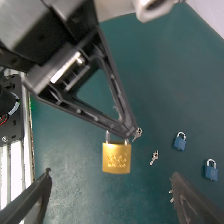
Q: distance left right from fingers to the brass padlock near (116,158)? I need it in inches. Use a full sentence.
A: The left/right gap between the gripper fingers and the brass padlock near (116,158) measures 0.2 inches right.
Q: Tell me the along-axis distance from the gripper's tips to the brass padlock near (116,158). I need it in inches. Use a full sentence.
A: The fingertips would come level with the brass padlock near (116,158) after a forward move of 0.7 inches.
